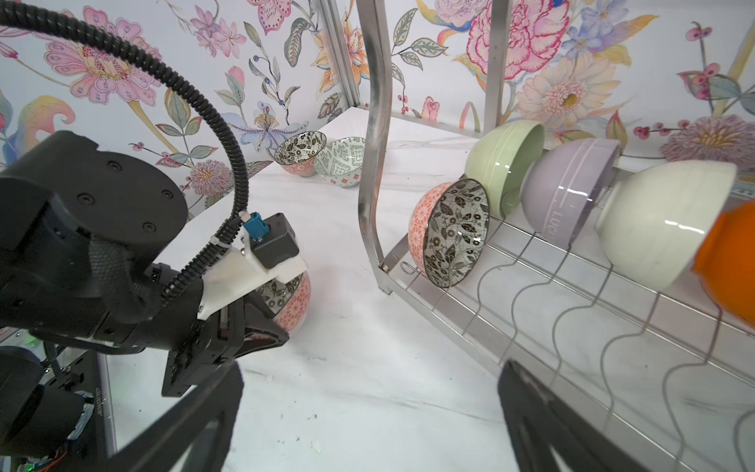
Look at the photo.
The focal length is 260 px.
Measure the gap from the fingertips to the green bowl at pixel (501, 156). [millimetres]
roughly 275 mm
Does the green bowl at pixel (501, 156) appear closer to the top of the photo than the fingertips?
Yes.
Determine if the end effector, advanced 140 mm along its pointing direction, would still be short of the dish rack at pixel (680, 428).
No
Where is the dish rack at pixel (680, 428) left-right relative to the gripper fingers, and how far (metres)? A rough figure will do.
Close to 0.26 m to the right.
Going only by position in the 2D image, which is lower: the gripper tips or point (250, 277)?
The gripper tips are lower in the 2D image.
